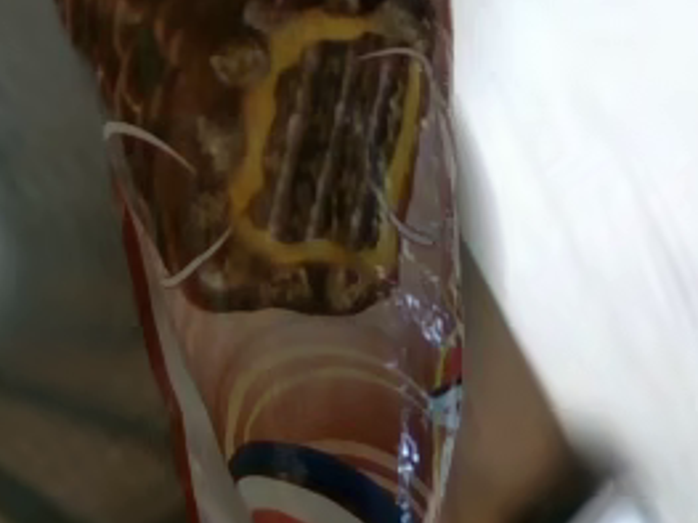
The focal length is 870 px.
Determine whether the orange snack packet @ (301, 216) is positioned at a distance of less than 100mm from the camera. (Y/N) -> Y
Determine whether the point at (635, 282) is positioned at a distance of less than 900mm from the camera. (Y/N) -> Y
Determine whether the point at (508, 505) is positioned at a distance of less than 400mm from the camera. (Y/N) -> N
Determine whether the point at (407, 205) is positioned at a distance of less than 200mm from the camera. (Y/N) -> Y
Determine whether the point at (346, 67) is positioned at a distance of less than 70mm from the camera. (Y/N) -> N
